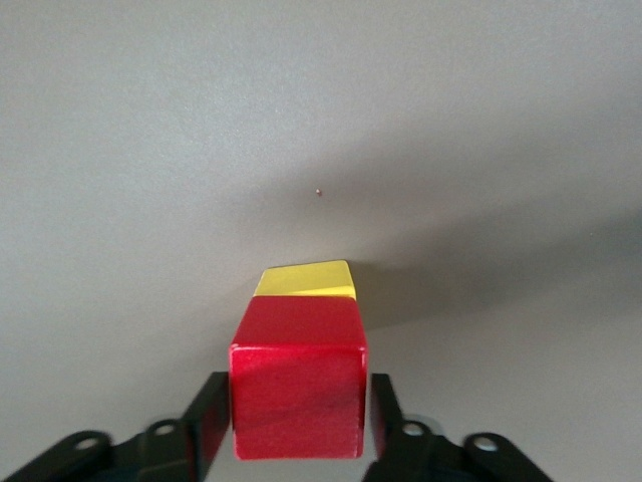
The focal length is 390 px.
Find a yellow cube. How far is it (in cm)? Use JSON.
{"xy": [304, 279], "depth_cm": 20.6}
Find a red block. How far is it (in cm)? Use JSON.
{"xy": [296, 396], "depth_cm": 14.1}
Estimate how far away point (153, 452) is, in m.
0.10
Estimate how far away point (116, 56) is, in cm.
20.3
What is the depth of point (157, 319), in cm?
23.8
